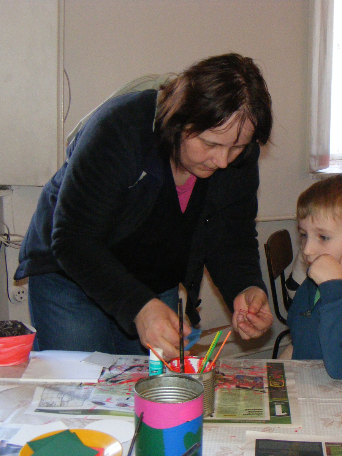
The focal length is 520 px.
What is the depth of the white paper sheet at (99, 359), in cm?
113.8
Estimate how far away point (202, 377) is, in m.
0.92
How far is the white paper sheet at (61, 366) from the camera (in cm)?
108.5
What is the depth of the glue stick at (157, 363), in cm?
98.9
